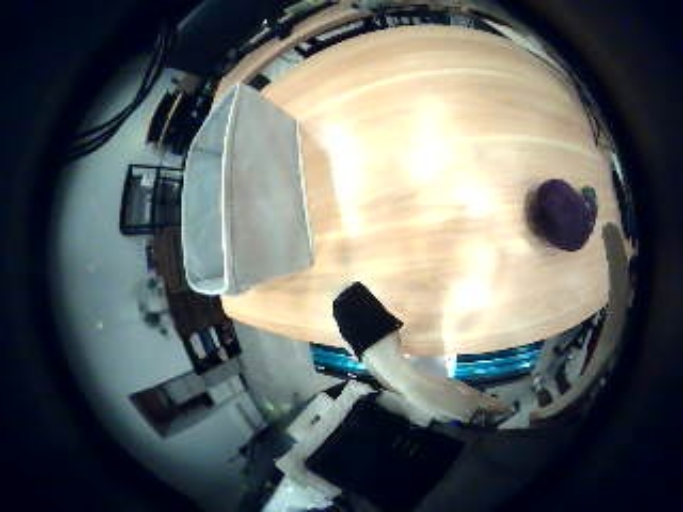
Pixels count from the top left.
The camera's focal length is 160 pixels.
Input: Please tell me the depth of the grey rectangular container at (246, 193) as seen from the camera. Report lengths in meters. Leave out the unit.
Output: 0.176
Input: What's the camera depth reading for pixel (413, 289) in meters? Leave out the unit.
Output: 0.222
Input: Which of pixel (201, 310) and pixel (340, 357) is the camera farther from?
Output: pixel (201, 310)
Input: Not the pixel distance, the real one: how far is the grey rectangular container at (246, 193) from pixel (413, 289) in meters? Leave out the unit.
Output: 0.263
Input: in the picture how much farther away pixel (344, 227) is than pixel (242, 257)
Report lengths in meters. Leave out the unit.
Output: 0.096
